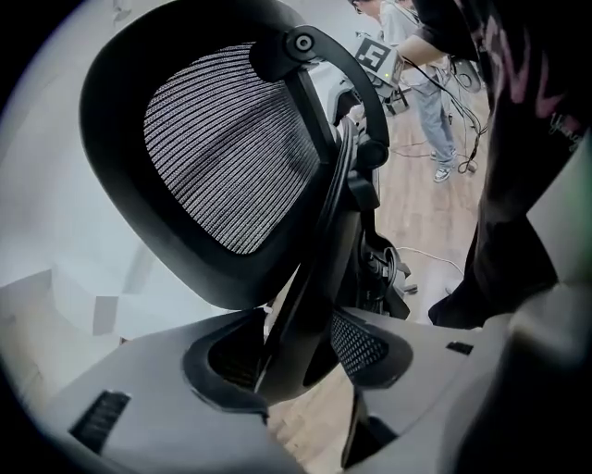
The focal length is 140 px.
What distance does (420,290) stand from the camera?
700mm

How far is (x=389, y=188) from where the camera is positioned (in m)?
1.242

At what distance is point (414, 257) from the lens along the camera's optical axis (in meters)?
0.820

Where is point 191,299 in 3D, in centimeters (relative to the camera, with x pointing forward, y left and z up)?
(108.0, 101.2, -60.2)

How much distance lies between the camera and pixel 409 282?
77.5cm

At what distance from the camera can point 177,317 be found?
3.018 ft

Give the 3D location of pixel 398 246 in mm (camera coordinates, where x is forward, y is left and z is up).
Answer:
(946, -786, -79)

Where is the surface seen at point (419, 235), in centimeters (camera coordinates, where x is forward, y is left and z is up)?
(85.8, -92.7, 0.8)

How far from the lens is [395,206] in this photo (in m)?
1.111

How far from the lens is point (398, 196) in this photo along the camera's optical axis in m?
1.131

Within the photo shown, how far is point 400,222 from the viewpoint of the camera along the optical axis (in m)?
1.019

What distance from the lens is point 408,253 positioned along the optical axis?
867mm
